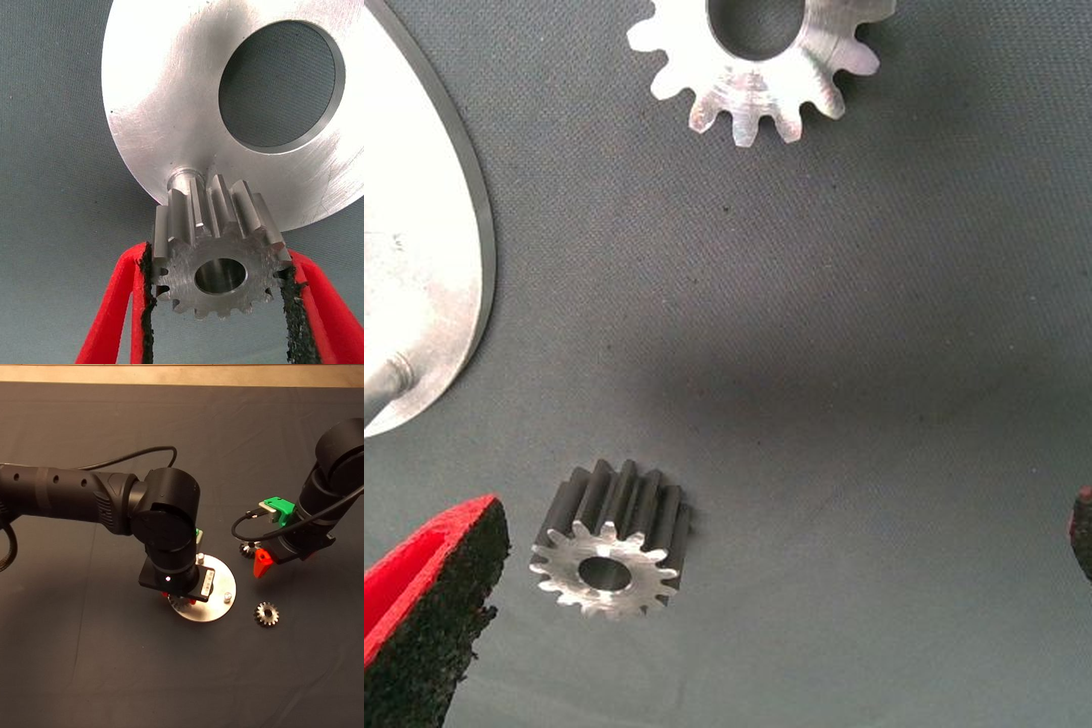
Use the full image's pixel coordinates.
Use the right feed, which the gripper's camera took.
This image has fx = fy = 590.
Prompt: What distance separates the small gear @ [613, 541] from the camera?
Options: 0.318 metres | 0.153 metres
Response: 0.153 metres

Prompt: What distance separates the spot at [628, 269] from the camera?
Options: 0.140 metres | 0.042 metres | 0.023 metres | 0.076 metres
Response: 0.140 metres

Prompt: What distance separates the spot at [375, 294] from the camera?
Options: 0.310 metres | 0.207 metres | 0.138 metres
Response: 0.138 metres

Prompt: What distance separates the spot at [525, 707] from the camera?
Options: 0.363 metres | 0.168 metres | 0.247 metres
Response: 0.247 metres

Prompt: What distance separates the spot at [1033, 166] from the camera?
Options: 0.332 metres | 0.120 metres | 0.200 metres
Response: 0.120 metres

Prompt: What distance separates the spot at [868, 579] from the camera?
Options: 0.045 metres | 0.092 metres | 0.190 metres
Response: 0.190 metres

